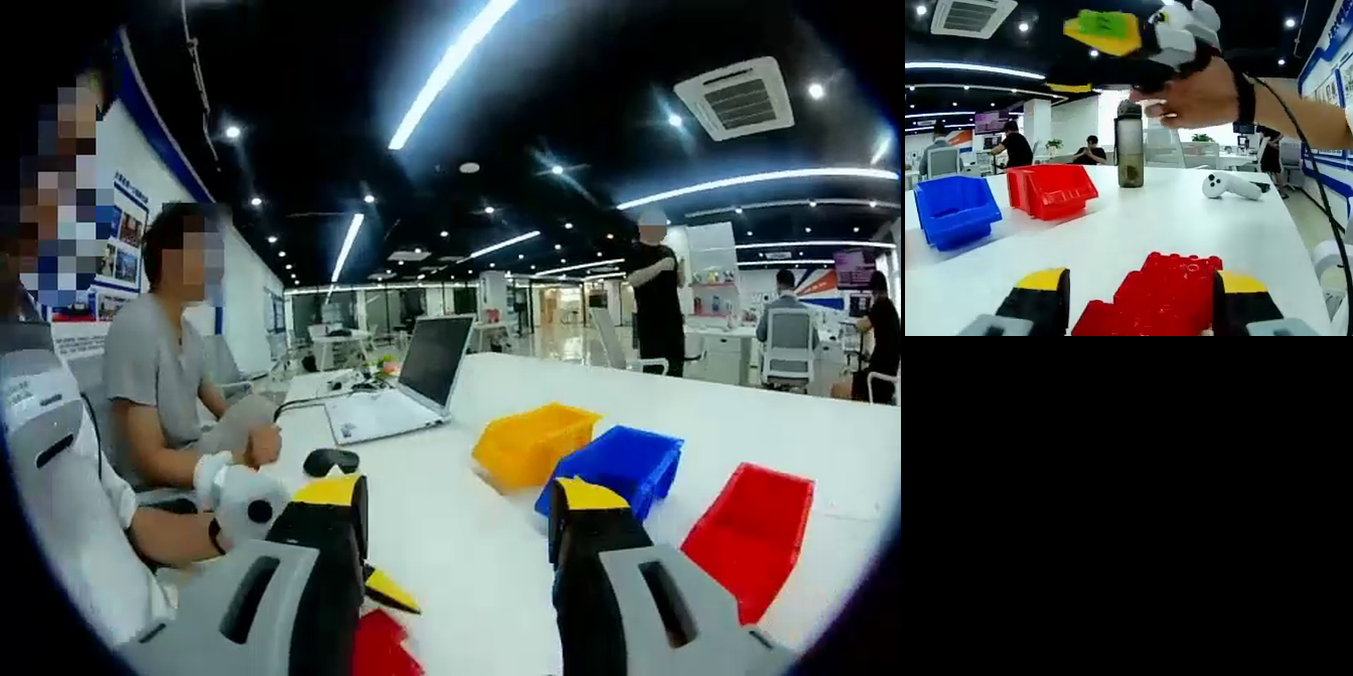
- What's the z-distance of pixel (1272, 249) from the camera?
(A) 0.298 m
(B) 0.188 m
(C) 0.118 m
- B
- Give the depth of the yellow-green block located at (1103, 29) relative to the camera.
(A) 0.058 m
(B) 0.111 m
(C) 0.216 m
- B
- Tell me: pixel (1132, 11) or pixel (1220, 122), which is nearer the camera?
(A) pixel (1132, 11)
(B) pixel (1220, 122)
- B
- Depth-wise, which is further back, pixel (974, 299) or pixel (1096, 151)?
(A) pixel (1096, 151)
(B) pixel (974, 299)
- A
- How far is pixel (1272, 249) to the yellow-green block located at (1103, 29)?
(A) 0.511 m
(B) 0.263 m
- B
- Compute the norm of the vector from pixel (974, 299) to pixel (1220, 122).
(A) 0.311 m
(B) 0.098 m
(C) 0.055 m
(D) 0.175 m
- A
- what is distance of pixel (1212, 148) to the camera
(A) 4.220 m
(B) 2.163 m
- B
- Estimate, in the real 3D scene, the distance from pixel (1132, 11) to pixel (1020, 211).
(A) 3.098 m
(B) 1.249 m
(C) 0.793 m
(D) 1.967 m
- A
